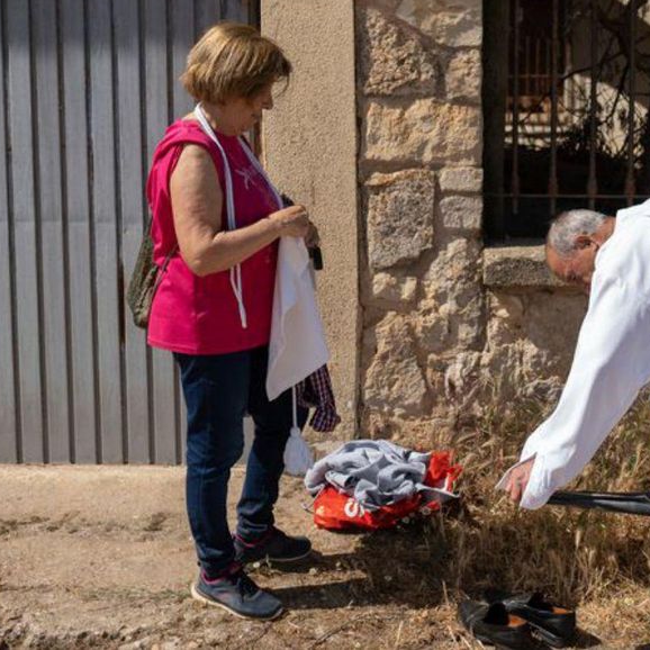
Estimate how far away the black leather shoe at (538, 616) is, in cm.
379.7
